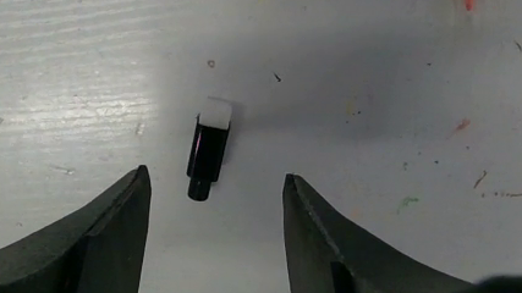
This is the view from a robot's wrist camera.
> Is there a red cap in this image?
no
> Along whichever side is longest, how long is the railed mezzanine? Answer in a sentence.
I'd need a view that shows the railed mezzanine, and this one doesn't.
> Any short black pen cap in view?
yes
